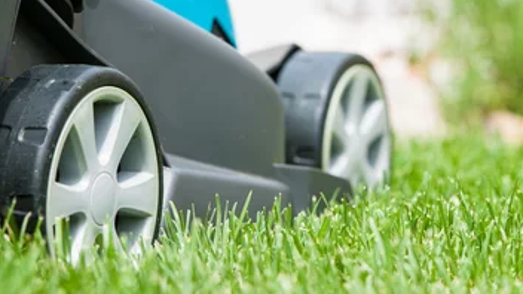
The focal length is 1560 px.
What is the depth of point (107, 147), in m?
1.292
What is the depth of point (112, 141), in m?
1.294
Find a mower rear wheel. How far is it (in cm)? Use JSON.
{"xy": [76, 159], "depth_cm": 125.9}
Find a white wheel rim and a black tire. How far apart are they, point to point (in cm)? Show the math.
White wheel rim: at (103, 175), depth ≈ 128.0 cm
Black tire: at (39, 138), depth ≈ 120.7 cm
Offset in the image plane ≈ 5.1 cm
Depth offset = 128.0 - 120.7 = 7.3 cm
Distance = √(offset in the image plane² + depth offset²) = √(5.1² + 7.3²) = 8.9 cm
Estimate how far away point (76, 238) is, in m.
1.257
